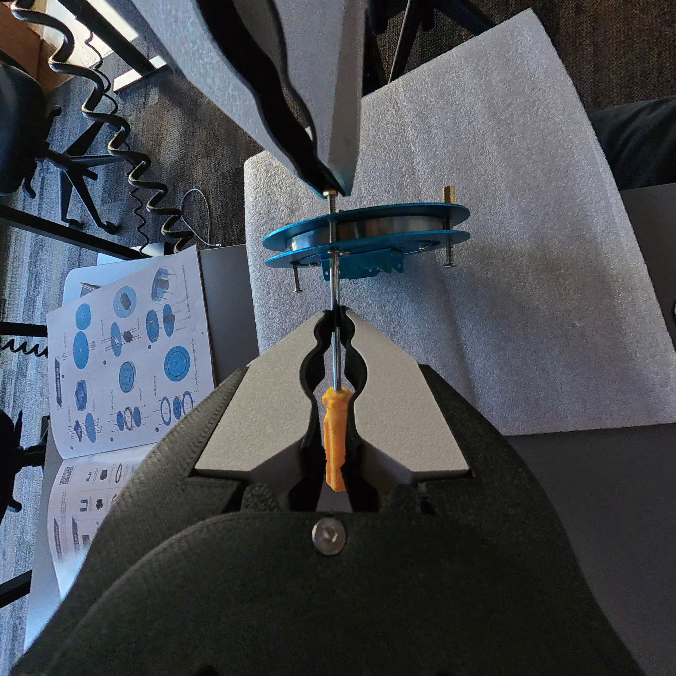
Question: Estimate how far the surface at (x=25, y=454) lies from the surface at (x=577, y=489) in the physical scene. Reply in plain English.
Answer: Looks like 185.8 cm.

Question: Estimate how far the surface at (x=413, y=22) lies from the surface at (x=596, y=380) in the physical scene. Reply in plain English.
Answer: Looks like 110.5 cm.

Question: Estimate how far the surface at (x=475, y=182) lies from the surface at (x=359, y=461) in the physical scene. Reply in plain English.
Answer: Looks like 21.9 cm.

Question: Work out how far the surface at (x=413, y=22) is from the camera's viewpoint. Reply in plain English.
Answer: The depth is 79.6 cm.

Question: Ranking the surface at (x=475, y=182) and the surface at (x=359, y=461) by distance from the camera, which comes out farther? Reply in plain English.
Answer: That would be the surface at (x=475, y=182).

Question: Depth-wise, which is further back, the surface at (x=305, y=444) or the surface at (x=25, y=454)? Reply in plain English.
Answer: The surface at (x=25, y=454) is more distant.

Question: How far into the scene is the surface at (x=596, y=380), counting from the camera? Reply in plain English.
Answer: I'd say 17.1 cm.

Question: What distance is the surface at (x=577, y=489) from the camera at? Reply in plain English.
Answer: I'd say 17.2 cm.

